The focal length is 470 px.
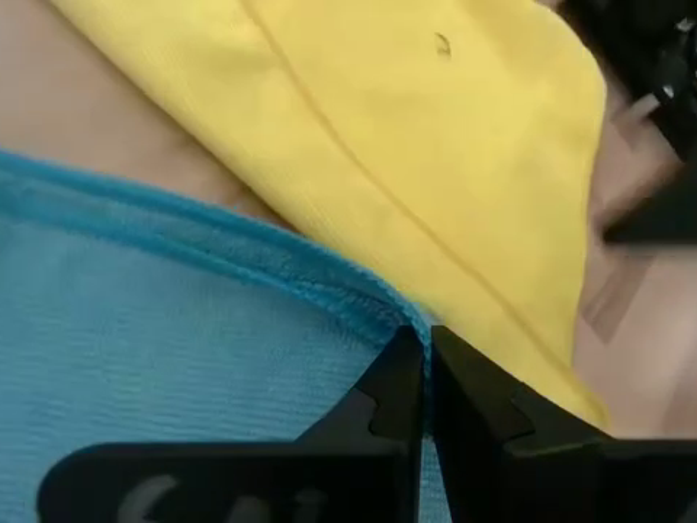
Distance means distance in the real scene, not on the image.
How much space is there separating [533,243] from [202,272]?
163 mm

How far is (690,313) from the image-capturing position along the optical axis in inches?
11.37

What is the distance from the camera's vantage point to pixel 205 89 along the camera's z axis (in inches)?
6.96

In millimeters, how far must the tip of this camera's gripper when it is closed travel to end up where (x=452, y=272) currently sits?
99

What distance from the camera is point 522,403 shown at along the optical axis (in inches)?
2.60

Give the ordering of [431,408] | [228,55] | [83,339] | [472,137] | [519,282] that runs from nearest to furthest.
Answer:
[431,408] < [83,339] < [228,55] < [519,282] < [472,137]

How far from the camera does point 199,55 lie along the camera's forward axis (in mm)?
181

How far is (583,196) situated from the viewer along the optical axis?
10.54 inches

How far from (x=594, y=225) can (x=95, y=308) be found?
0.849 feet

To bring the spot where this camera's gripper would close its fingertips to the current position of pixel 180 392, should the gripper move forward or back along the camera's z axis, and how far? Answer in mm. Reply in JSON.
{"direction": "forward", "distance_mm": 35}

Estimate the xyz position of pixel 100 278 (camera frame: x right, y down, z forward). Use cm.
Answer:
(-7.4, 0.5, 14.4)

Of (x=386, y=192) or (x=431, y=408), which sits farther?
(x=386, y=192)

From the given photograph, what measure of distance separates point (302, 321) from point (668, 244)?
11.3 centimetres

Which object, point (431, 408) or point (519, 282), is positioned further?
point (519, 282)

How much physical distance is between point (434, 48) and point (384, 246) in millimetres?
137

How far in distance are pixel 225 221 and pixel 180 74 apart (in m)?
0.062

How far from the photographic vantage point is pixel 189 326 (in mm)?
151

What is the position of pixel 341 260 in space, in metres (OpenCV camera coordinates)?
(-0.002, 0.000, 0.158)

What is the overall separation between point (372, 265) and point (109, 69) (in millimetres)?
118

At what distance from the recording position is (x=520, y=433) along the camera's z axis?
58 millimetres

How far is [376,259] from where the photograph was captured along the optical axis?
0.607ft

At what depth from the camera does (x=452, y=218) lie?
0.220 m

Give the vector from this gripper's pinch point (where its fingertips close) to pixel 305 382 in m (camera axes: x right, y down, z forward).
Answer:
(-0.031, 0.021, 0.051)

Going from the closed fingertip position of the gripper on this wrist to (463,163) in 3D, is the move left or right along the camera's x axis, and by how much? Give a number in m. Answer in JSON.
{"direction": "right", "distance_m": 0.042}

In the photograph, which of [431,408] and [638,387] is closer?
[431,408]

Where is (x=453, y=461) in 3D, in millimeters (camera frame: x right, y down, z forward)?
(18, 34, 79)

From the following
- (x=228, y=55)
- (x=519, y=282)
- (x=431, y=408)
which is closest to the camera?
(x=431, y=408)
